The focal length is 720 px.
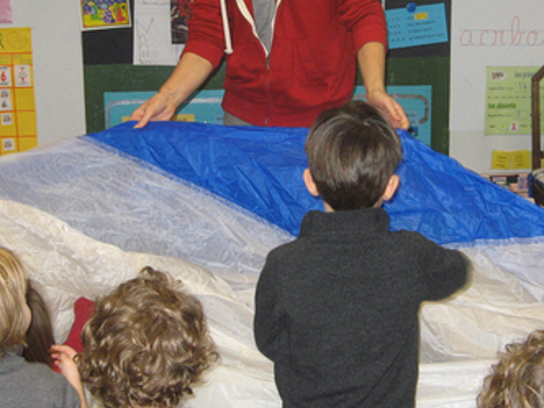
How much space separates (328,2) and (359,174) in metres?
1.11

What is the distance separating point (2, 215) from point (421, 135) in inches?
79.6

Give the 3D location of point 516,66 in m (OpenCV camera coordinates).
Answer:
(1.09, -0.61, 3.15)

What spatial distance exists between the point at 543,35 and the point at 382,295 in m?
2.47

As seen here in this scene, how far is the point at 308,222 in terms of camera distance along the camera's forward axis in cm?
114

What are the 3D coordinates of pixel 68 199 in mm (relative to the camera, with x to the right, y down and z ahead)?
(-490, -13, 1751)

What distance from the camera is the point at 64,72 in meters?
3.15

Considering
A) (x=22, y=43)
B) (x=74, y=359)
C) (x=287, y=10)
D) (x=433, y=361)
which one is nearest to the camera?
(x=74, y=359)

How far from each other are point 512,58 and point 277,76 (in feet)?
4.92

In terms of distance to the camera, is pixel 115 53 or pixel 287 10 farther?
pixel 115 53

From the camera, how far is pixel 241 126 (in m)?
1.91

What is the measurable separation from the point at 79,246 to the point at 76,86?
1.68 meters

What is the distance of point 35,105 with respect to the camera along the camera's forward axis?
3.18 metres

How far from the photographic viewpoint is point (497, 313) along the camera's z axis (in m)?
1.55

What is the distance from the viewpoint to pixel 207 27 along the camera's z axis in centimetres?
218

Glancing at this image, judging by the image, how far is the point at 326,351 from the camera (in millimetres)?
1089

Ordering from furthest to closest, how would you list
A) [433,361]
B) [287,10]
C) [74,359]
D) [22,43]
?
[22,43] → [287,10] → [433,361] → [74,359]

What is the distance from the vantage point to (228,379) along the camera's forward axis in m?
1.41

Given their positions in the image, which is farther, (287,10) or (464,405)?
(287,10)

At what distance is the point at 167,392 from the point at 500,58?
8.37 feet

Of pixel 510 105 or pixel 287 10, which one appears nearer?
pixel 287 10

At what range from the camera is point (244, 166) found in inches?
70.1

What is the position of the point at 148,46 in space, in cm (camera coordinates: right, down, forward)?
(-54, -69, 312)
